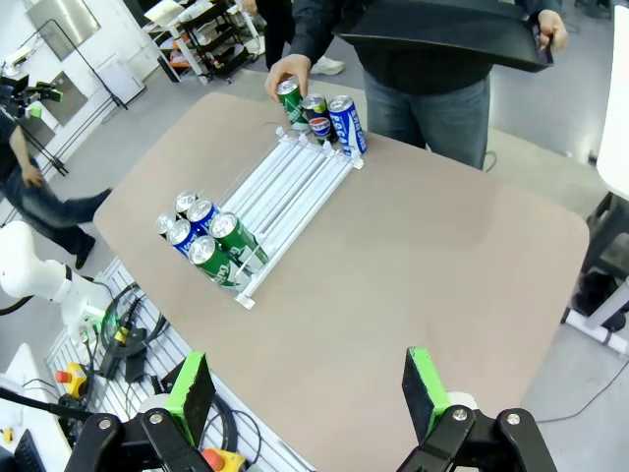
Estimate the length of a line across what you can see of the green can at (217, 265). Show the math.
Real size ~ 4.3 cm
Edge pixels: (209, 274), (227, 256)
Size in the image = sqrt((227 - 209)**2 + (274 - 256)**2) = 25 px
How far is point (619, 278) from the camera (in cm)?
108.6
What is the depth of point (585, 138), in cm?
156.4
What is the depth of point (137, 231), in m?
0.871
